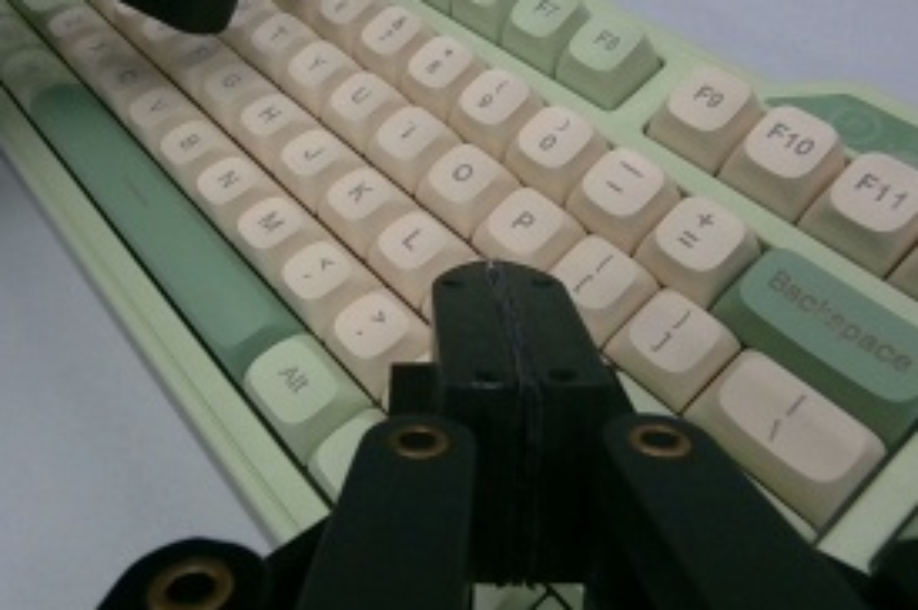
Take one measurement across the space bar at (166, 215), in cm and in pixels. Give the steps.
Real size ≈ 1.7 cm
Edge pixels: (129, 245), (187, 199)
Apparent size = √((187 - 129)² + (245 - 199)²) = 74 px
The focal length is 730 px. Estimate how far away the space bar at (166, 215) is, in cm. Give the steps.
Distance from the camera = focal length · real size / apparent size = 730 · 1.7 / 74 = 16.8 cm
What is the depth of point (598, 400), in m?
0.07
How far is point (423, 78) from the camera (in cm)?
17.7
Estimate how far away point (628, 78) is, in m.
0.17
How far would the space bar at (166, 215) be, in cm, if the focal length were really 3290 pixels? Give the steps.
Distance from the camera = focal length · real size / apparent size = 3290 · 1.7 / 74 = 75.6 cm
